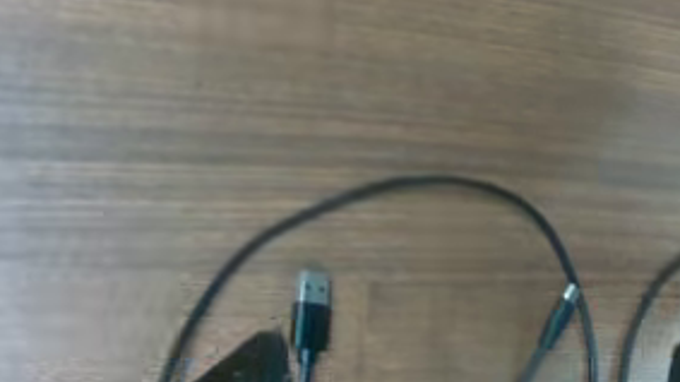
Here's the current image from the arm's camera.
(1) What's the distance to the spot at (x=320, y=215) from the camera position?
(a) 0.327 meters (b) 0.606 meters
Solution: a
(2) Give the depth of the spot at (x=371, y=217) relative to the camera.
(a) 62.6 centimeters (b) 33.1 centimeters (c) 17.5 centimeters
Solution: b
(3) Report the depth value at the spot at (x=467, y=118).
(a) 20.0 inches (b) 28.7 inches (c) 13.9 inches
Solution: c
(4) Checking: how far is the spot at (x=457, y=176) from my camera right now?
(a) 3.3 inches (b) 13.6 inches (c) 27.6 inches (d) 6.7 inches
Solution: b
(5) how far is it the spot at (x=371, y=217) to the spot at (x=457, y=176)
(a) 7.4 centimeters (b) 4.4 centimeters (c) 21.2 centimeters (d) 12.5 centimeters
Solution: b
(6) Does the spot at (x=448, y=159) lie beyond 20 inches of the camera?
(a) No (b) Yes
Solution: a
